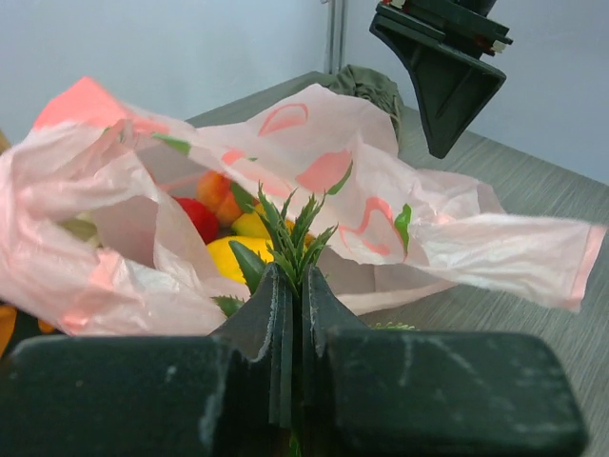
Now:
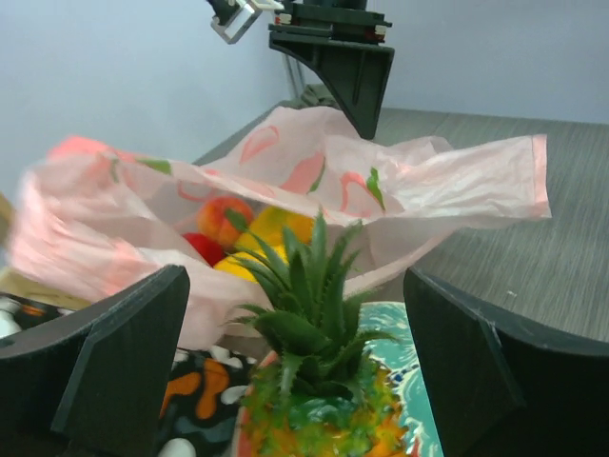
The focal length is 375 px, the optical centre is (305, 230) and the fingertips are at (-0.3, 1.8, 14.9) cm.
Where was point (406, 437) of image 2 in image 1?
out of view
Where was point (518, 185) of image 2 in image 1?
[558, 272]
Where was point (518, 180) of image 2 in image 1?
[560, 267]
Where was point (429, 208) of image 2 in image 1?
[457, 271]
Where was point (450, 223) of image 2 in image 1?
[472, 284]
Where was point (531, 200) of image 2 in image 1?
[566, 293]
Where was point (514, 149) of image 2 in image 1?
[567, 233]
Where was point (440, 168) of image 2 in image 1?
[481, 230]
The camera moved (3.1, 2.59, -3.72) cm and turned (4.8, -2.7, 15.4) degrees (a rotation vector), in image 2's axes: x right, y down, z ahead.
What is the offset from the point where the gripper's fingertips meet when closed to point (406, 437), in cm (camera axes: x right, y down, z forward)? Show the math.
Same point in image 1: out of view, so can't triangulate
Depth by eye ≈ 27.4 cm
Right of the camera ≈ 7.5 cm
Down from the camera ≈ 15.3 cm
Offset = (right, down, depth) − fingertips = (7.5, 15.3, 27.4) − (-0.3, 1.8, 14.9) = (7.8, 13.5, 12.5) cm
Would closing now pinch that exact spot? no
